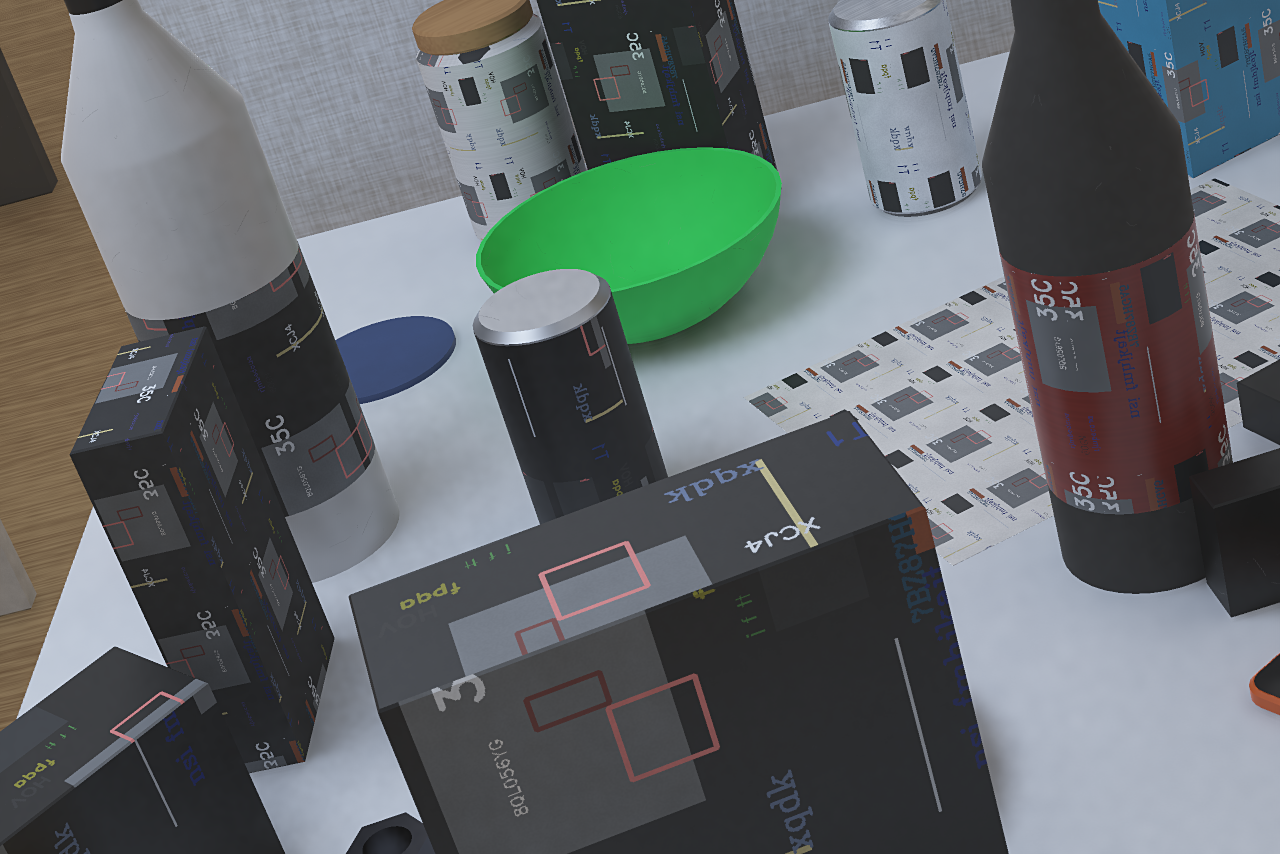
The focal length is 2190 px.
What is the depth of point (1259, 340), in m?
1.043
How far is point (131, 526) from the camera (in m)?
0.894
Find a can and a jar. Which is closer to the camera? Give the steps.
Can: at (568, 390), depth ≈ 99.1 cm
Jar: at (496, 103), depth ≈ 131.4 cm
Compare the depths: 99.1 < 131.4
Closer: can
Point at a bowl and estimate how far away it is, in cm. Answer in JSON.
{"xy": [646, 233], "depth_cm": 129.2}
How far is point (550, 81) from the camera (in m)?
1.333
